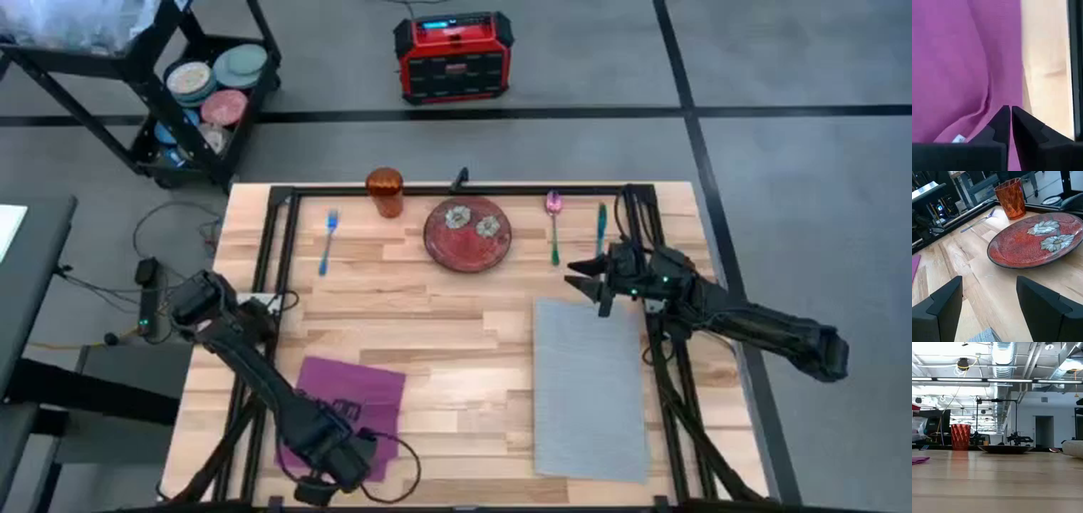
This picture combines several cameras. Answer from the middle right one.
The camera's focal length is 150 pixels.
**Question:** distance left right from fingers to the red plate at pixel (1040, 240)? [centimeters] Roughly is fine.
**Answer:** 14 centimeters to the right, more or less.

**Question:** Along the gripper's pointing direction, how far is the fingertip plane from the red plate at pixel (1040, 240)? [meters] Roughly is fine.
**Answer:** Looks like 0.25 meters.

